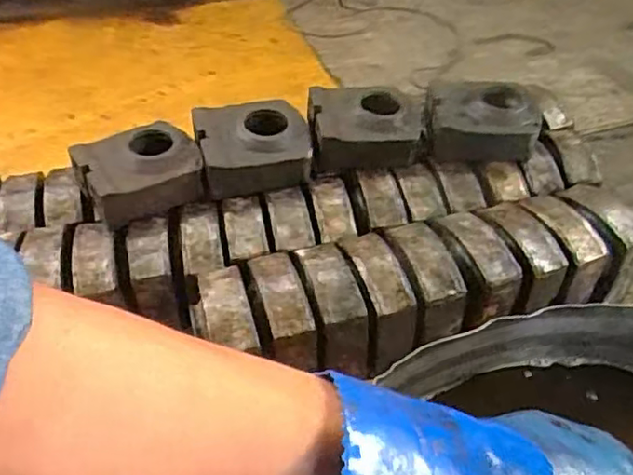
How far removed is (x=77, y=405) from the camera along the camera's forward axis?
0.855 feet

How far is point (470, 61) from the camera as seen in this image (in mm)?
1742

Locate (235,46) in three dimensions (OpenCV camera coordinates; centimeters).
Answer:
(-24.7, -58.1, 188.3)

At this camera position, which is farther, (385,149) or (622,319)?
(385,149)

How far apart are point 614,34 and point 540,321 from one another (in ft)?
5.276

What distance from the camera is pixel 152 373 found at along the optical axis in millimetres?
280

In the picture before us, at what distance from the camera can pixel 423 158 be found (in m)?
1.095

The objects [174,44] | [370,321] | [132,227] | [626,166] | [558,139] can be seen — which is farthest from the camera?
[174,44]

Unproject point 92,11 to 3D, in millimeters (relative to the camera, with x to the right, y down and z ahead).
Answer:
(-802, -809, 2221)

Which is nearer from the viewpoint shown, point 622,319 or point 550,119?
point 622,319

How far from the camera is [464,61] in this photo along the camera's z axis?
1749 mm

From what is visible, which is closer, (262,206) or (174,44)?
(262,206)

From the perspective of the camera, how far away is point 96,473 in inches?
10.58

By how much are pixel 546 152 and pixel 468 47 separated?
30.41 inches

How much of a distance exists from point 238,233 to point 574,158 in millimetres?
612

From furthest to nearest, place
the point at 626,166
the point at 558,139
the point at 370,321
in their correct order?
the point at 626,166
the point at 558,139
the point at 370,321

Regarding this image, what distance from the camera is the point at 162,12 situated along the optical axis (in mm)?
2209

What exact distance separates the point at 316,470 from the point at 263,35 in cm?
179.8

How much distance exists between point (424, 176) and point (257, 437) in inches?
33.40

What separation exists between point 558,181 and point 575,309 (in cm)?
59.4

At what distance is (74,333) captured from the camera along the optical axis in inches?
10.95

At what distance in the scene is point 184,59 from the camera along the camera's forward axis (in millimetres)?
1806

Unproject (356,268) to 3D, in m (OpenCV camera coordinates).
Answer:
(0.059, 0.046, 0.922)
